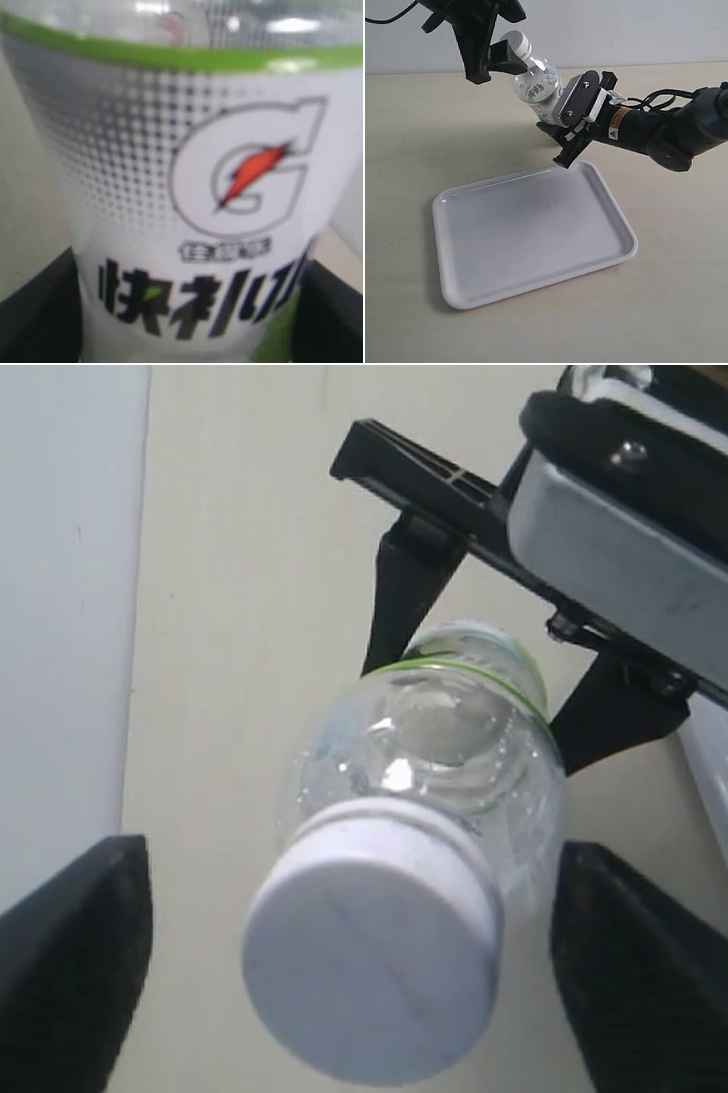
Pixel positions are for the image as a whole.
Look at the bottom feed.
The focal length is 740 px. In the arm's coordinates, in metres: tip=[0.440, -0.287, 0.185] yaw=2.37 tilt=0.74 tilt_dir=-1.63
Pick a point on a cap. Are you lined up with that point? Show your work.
Cap: pixel (370, 965)
Going straight down, the gripper lands at: (361, 895)
Gap right in the picture ≈ 0.010 m
Gap up in the picture ≈ -0.007 m
Picture right, in the arm's axes = (cos(yaw), sin(yaw)) = (cos(2.37), sin(2.37)) = (-0.717, 0.697)
Picture up, in the arm's axes = (-sin(yaw), cos(yaw)) = (-0.697, -0.717)
Move = gap right × picture right + gap up × picture up = 0.010 × (-0.717, 0.697) + (-0.007) × (-0.697, -0.717) = (-0.002, 0.012) m
Target = tip + move = (0.440, -0.287) + (-0.002, 0.012) = (0.438, -0.275) m
Length of the move = √((-0.002)² + 0.012²) = 0.012 m
Lined up (within 0.02 m)? 0.012 < 0.02, so yes
